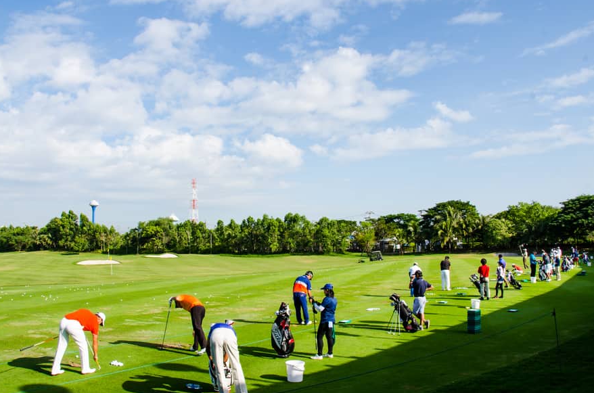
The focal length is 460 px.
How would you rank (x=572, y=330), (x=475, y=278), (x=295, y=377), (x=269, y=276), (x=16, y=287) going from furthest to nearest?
(x=269, y=276) → (x=16, y=287) → (x=475, y=278) → (x=572, y=330) → (x=295, y=377)

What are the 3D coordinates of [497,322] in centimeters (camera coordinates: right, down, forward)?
(764, 483, 1732)

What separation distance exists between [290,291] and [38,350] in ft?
51.2

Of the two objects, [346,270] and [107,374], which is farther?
[346,270]

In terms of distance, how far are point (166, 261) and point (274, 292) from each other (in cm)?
4234

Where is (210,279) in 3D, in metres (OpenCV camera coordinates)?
(-6.99, 6.71, 36.90)

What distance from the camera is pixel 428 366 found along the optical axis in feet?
38.6

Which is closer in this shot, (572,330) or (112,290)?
(572,330)

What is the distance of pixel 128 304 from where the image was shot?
22.5 metres

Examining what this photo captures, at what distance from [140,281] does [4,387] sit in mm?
27281

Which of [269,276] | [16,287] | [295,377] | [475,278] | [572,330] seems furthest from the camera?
[269,276]

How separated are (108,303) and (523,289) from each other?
23192mm

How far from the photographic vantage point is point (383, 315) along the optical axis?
19.3 m

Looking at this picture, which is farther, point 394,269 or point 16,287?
point 394,269

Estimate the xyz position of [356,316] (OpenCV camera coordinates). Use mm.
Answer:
(2511, 5061, 19071)

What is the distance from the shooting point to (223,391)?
932cm

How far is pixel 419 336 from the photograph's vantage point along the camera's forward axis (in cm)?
1548

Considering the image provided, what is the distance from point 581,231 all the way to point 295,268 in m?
49.5

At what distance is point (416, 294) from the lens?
16.5 meters

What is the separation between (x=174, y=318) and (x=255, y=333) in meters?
4.73

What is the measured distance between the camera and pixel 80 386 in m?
10.5

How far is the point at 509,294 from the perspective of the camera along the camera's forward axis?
81.9 ft

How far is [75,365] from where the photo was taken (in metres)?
12.2
